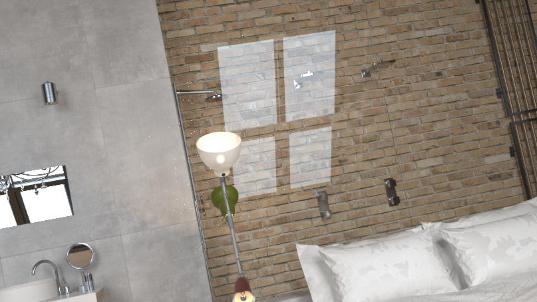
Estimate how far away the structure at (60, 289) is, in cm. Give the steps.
Edges: (33, 266), (70, 292)
Physical size ≈ 31.9 cm
Apparent size = √((70 - 33)² + (292 - 266)²) = 45 px
Focal length ≈ 590 px
Distance from the camera = focal length · physical size / apparent size = 590 · 31.9 / 45 = 418.2 cm
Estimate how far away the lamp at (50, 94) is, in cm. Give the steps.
Edges: (48, 81), (52, 104)
Physical size ≈ 17.4 cm
Apparent size = √((52 - 48)² + (104 - 81)²) = 23 px
Distance from the camera = focal length · physical size / apparent size = 590 · 17.4 / 23 = 446.3 cm
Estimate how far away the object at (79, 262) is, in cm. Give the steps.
Edges: (85, 243), (83, 291)
Physical size ≈ 34.9 cm
Apparent size = √((85 - 83)² + (291 - 243)²) = 48 px
Distance from the camera = focal length · physical size / apparent size = 590 · 34.9 / 48 = 429.0 cm
